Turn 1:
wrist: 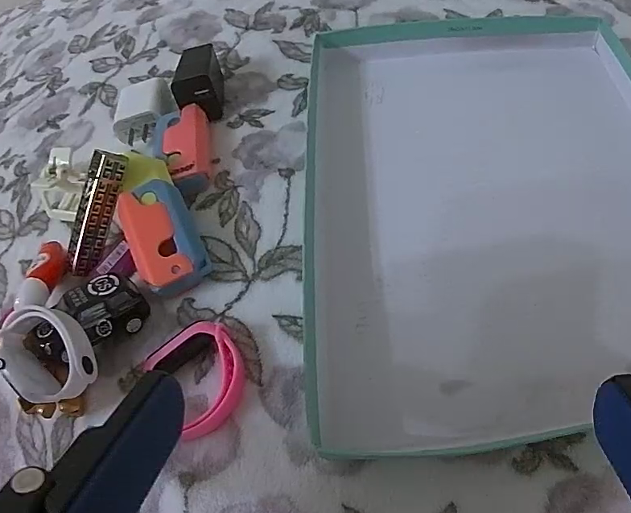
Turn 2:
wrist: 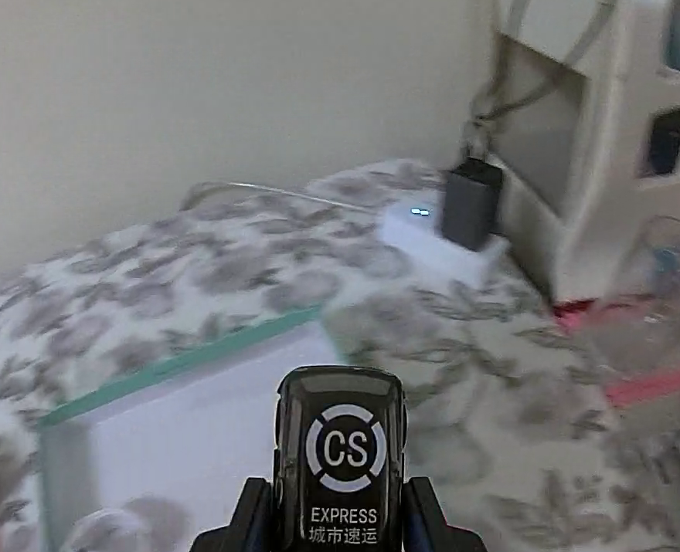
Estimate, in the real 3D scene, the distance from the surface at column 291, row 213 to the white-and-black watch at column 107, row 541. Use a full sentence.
The distance of the surface at column 291, row 213 from the white-and-black watch at column 107, row 541 is about 34.9 centimeters.
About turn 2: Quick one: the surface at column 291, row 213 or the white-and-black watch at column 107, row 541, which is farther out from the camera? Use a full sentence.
Between the surface at column 291, row 213 and the white-and-black watch at column 107, row 541, the one that lies farther from the camera is the surface at column 291, row 213.
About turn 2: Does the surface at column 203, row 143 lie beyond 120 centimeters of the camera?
no
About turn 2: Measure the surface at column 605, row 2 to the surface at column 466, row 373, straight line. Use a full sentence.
Taking depth into account, the surface at column 605, row 2 and the surface at column 466, row 373 are 32.0 centimeters apart.
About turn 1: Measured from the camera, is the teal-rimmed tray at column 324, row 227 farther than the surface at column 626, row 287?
yes
